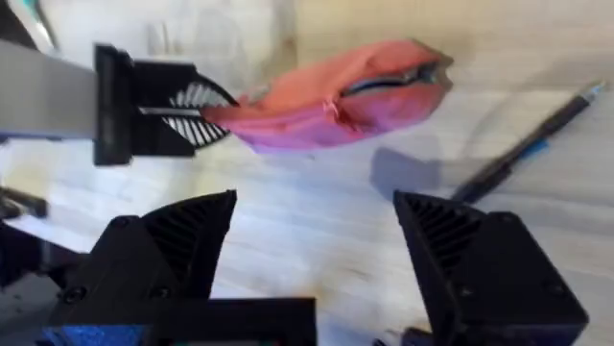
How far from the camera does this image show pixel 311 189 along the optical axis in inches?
15.91

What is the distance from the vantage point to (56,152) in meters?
0.668

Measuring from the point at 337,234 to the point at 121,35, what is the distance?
437mm

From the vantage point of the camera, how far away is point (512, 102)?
29.3 centimetres

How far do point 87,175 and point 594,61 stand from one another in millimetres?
716

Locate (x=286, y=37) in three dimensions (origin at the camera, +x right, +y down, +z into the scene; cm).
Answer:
(-2.7, -14.4, 38.9)

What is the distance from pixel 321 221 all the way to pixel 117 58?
25.7 cm

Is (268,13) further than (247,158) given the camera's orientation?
No

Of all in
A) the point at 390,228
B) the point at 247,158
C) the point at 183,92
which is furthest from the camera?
the point at 247,158

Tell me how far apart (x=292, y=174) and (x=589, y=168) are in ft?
0.913

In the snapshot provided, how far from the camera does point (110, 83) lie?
0.287m

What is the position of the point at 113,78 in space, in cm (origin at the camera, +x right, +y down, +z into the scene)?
(-16.3, -7.4, 28.9)

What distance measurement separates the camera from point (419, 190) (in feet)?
1.128

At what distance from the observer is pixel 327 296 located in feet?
1.369

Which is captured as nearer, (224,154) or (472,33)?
(472,33)

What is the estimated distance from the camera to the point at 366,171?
36.7 cm

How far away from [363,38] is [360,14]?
0.023m

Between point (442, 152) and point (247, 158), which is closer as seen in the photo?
point (442, 152)

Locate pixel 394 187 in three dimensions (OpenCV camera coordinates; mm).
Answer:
(85, 20, 355)

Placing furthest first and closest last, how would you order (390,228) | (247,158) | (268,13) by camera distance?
1. (247,158)
2. (268,13)
3. (390,228)

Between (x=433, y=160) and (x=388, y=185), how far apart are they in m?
0.051

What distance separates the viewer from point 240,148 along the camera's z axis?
0.446m

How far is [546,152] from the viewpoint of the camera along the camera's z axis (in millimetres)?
288
